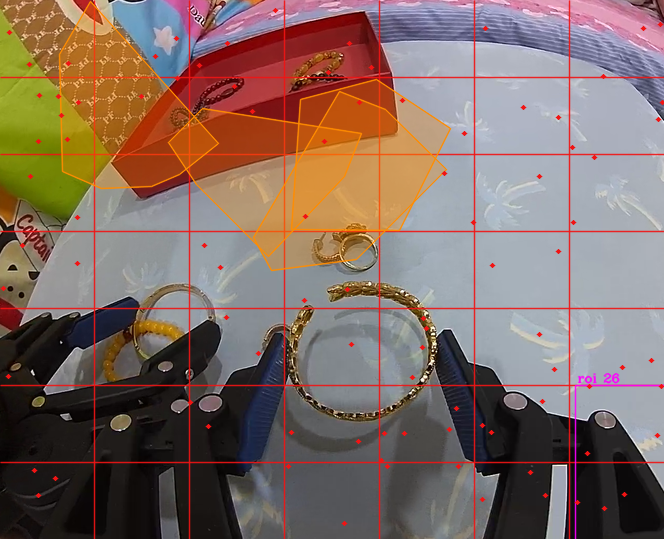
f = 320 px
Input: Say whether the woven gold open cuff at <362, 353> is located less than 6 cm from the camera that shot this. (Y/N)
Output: N.
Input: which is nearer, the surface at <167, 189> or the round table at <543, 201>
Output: The round table at <543, 201>.
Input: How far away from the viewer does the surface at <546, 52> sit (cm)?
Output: 26.8 cm.
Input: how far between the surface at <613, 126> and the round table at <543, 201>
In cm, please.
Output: 14.7 cm.
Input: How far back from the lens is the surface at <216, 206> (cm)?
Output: 22.4 cm.
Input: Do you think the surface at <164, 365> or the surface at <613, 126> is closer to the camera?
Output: The surface at <164, 365>.
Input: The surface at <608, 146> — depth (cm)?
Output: 16.8 cm.
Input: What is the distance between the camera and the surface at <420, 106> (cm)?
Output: 23.4 cm.
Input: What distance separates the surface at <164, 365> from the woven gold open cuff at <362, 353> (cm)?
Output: 8.7 cm.
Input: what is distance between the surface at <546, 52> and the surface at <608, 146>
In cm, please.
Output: 21.1 cm.
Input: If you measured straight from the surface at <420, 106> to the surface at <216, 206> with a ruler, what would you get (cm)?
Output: 17.9 cm.
